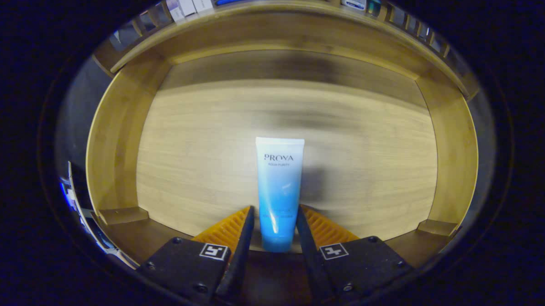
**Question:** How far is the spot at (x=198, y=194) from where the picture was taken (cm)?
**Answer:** 14.2 centimetres

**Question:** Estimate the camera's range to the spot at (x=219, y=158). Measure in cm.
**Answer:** 14.7 centimetres

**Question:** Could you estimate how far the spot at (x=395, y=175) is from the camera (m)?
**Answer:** 0.129 metres

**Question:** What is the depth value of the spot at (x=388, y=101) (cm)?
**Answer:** 14.4 centimetres

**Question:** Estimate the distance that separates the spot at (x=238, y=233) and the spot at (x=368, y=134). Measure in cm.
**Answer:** 17.1 centimetres

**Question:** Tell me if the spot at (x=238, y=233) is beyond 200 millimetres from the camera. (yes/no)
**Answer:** no

